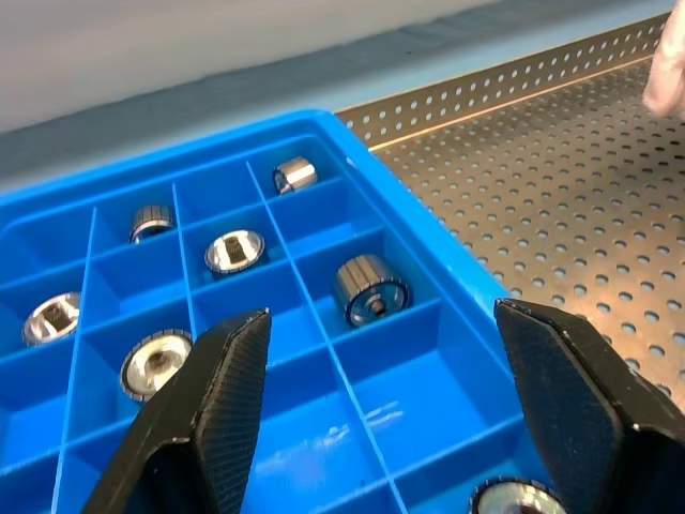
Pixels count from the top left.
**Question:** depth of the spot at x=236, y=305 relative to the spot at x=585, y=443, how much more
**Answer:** Roughly 15.4 cm

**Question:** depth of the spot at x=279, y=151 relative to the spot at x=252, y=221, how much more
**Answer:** Roughly 4.8 cm

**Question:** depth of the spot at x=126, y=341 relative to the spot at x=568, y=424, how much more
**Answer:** Roughly 13.7 cm

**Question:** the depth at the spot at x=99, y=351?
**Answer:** Roughly 20.6 cm

